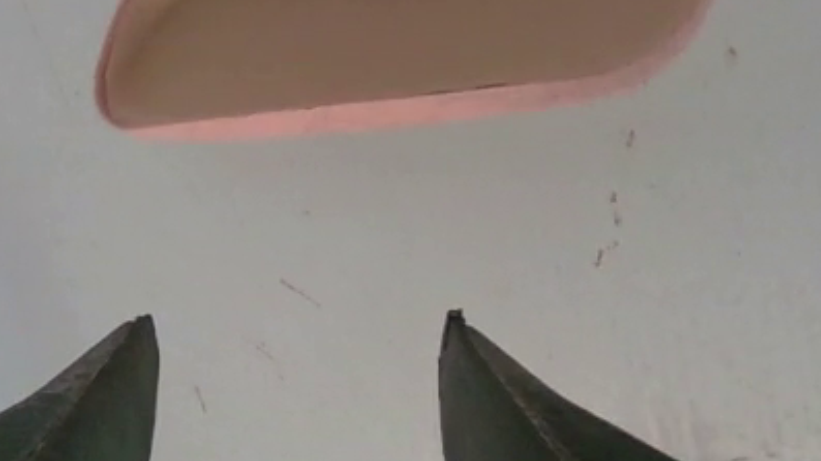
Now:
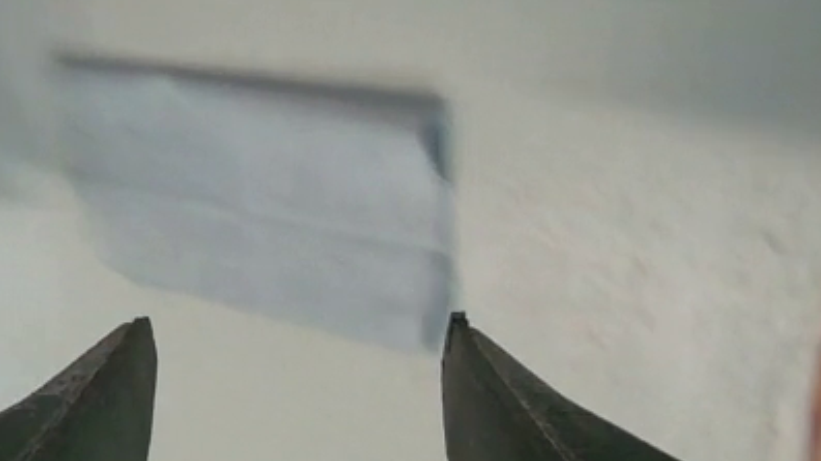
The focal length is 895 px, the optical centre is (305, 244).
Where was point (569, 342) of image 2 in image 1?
out of view
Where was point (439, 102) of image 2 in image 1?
out of view
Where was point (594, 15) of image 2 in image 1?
out of view
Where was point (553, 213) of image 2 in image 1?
out of view
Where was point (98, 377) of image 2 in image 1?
on the gripper
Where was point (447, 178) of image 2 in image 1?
out of view
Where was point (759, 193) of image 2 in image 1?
out of view
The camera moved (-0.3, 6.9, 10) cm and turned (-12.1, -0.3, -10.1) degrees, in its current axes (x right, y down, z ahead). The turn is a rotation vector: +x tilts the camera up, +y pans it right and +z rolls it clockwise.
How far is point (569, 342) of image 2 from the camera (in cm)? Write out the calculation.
Match in image 1: out of view, so can't triangulate
Estimated depth ≈ 20.3 cm
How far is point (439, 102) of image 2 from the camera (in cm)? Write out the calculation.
Match in image 1: out of view, so can't triangulate
Estimated depth ≈ 20.0 cm
